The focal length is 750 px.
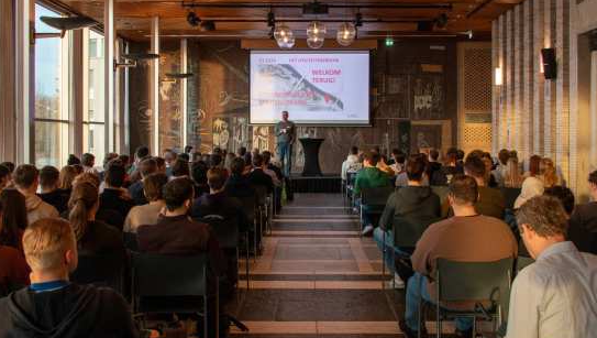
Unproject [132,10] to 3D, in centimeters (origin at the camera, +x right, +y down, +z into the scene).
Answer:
(-356, -339, 1604)

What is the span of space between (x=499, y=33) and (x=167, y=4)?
306 inches

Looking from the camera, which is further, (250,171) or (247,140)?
(247,140)

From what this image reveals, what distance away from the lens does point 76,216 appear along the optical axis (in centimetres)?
431

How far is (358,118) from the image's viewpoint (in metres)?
21.2

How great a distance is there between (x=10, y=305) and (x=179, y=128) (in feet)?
63.3

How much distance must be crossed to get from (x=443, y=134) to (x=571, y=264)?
19257 mm

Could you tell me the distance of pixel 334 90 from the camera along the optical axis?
21.2 metres

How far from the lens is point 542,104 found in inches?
571

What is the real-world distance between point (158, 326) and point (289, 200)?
40.6ft

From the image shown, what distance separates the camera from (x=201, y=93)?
21.8 m

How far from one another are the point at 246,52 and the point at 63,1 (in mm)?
7453

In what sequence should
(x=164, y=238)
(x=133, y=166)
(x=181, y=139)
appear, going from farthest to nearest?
(x=181, y=139) > (x=133, y=166) > (x=164, y=238)

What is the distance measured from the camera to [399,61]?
2167 centimetres

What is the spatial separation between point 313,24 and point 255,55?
9.89 meters

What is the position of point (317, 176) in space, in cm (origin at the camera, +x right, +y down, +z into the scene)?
(47, 20, 1909)

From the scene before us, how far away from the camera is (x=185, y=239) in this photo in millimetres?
4728

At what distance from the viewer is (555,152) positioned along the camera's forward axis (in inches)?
539

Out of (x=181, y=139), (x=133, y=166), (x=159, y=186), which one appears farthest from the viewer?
(x=181, y=139)

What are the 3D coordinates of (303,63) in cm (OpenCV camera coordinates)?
(15, -295, 2103)

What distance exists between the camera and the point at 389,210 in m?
6.48

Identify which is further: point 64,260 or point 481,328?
point 481,328

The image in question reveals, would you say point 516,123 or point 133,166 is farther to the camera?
point 516,123
